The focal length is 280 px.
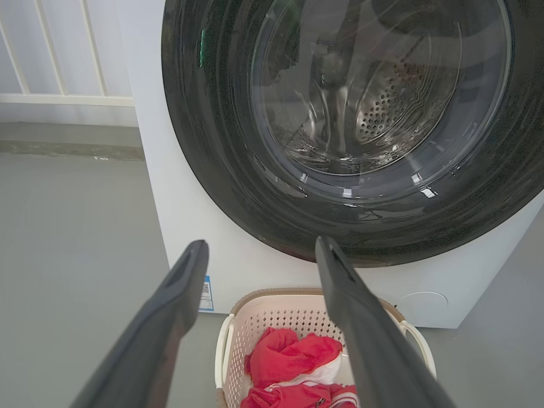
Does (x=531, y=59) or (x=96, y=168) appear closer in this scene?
(x=531, y=59)

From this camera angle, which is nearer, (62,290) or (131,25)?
(131,25)

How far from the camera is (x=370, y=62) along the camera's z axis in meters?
0.330

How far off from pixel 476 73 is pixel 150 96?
0.372 metres

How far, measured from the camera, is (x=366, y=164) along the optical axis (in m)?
0.401

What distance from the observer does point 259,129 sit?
13.77 inches

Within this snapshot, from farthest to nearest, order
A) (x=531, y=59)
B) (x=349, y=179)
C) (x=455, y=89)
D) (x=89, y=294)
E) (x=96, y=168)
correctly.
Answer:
(x=96, y=168) → (x=89, y=294) → (x=349, y=179) → (x=455, y=89) → (x=531, y=59)

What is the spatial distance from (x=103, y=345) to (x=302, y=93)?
1.810 feet

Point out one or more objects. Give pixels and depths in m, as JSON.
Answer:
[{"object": "white railing", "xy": [21, 99], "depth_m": 1.055}, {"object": "door", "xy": [270, 219], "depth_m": 0.382}, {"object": "basket", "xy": [259, 317], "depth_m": 0.494}]

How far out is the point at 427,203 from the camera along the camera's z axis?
0.373 m

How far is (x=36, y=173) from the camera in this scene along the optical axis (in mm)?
1024

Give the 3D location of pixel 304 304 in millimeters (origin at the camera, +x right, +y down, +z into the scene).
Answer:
(56, 176, 495)

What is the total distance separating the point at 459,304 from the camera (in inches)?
20.30

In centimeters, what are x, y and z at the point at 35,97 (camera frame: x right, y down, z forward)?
(-93.4, -41.9, 105.2)

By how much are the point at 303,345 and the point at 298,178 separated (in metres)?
0.255

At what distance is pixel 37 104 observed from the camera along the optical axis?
1154mm

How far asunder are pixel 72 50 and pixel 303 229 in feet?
3.742

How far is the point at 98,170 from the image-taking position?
105.8cm
